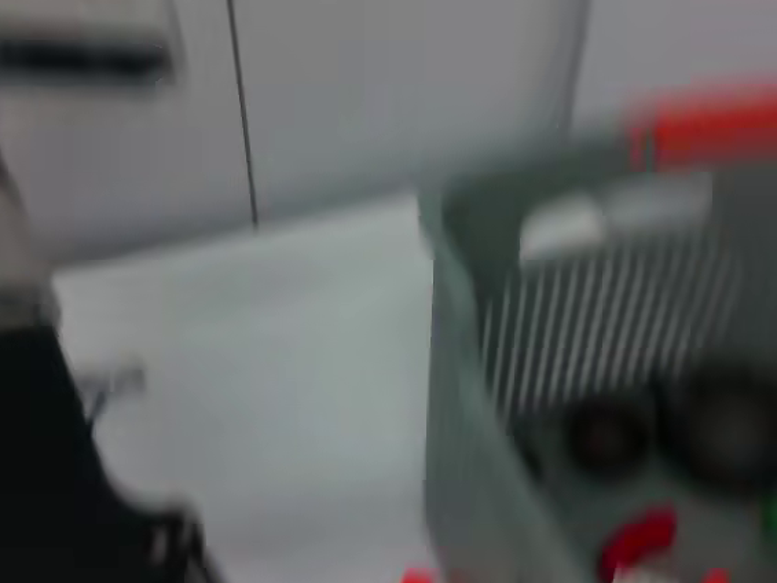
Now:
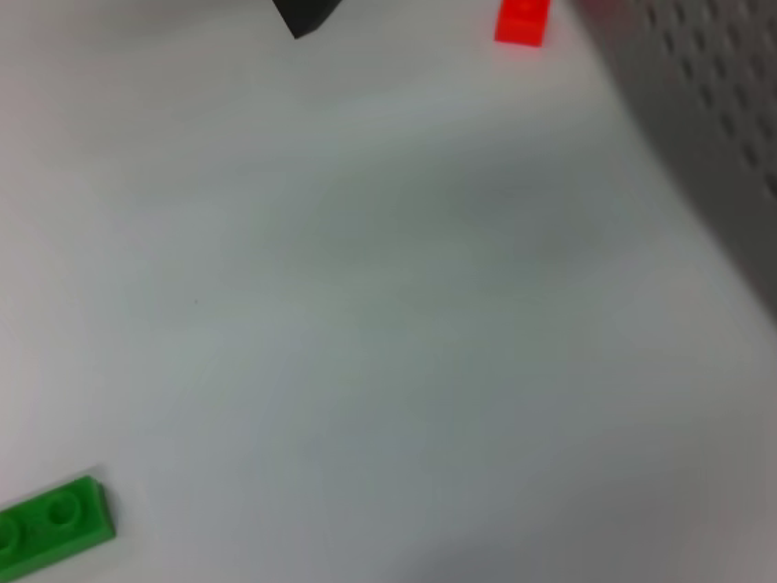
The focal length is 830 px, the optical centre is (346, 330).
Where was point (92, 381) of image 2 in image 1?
out of view
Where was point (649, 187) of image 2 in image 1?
out of view
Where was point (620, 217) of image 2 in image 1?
out of view
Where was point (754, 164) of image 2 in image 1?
out of view
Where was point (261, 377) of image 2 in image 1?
out of view
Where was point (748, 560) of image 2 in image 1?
out of view
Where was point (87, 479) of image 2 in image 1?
out of view
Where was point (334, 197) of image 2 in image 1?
out of view
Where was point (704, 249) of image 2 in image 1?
out of view
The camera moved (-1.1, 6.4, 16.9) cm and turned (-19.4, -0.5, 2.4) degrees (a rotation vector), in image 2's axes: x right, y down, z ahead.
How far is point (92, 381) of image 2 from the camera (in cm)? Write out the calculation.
Match in image 1: out of view, so can't triangulate
Depth ≈ 22.9 cm
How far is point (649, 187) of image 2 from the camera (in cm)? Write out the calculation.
Match in image 1: out of view, so can't triangulate
Depth ≈ 24.5 cm
